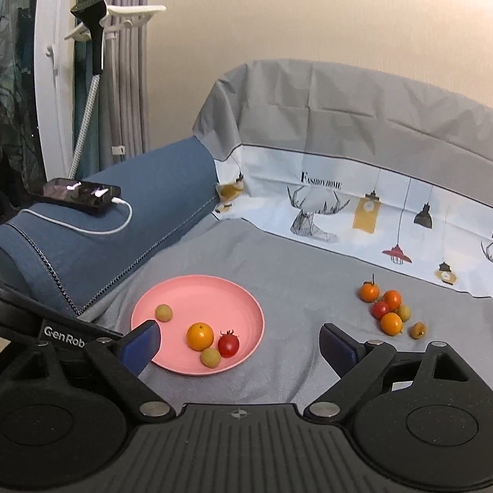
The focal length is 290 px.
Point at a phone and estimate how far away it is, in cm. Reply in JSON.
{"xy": [81, 195], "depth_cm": 41.7}
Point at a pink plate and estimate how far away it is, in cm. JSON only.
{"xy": [216, 301], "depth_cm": 47.7}
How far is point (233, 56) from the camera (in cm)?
82.0
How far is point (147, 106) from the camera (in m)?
1.055
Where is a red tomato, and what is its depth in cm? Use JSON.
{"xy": [228, 341], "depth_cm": 39.0}
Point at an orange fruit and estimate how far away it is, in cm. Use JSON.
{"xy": [201, 336], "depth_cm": 38.3}
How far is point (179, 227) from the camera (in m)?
0.632
